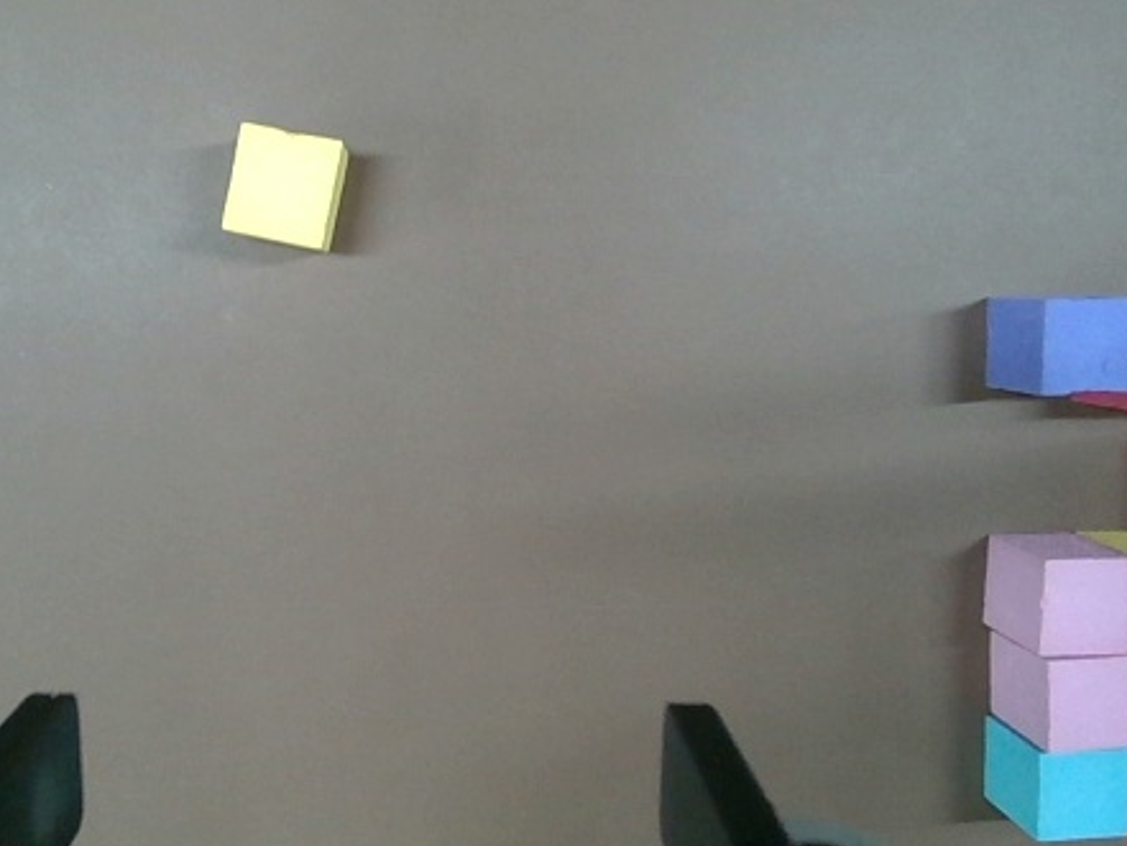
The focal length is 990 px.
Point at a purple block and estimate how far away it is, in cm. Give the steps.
Pixel: (1059, 594)
Opposite edges: (1060, 535), (1060, 655)
Span in pixels = 655 − 535 = 120 px
Real span ≈ 7.7 cm
Depth = focal length × real span / span in pixels = 990 × 7.7 / 120 = 63.5 cm
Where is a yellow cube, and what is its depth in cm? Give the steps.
Pixel: (287, 172)
Opposite edges: (274, 242), (296, 134)
Span in pixels = √((296 − 274)² + (242 − 134)²) = 110 px
Real span ≈ 6.3 cm
Depth = focal length × real span / span in pixels = 990 × 6.3 / 110 = 56.7 cm
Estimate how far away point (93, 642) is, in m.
0.65
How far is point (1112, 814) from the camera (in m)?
0.62
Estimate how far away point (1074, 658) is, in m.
0.61
